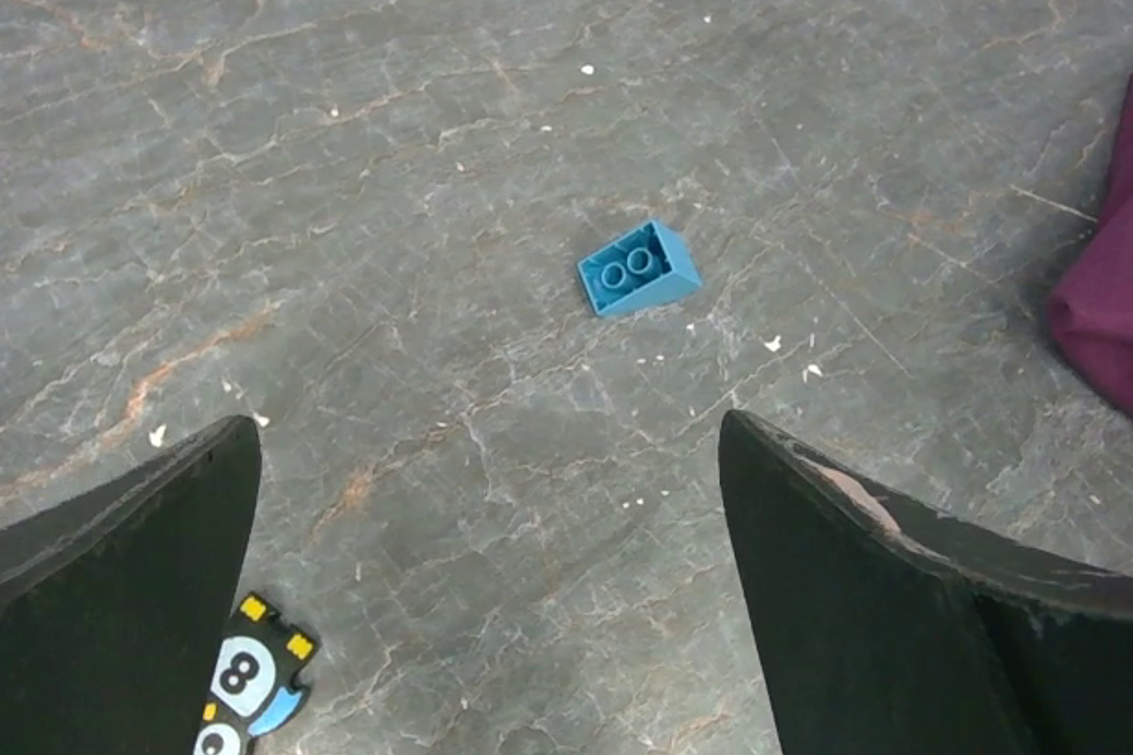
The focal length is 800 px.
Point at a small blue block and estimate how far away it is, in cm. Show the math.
Position in the image: (637, 274)
Edge pixels: (590, 292), (686, 250)
Span in pixels = sqrt((686 - 590)**2 + (292 - 250)**2) = 105 px
Real span ~ 5.4 cm
Depth = focal length * real span / span in pixels = 800 * 5.4 / 105 = 41.1 cm
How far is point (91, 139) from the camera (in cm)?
43.1
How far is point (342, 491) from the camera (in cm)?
37.0
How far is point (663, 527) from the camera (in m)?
0.380
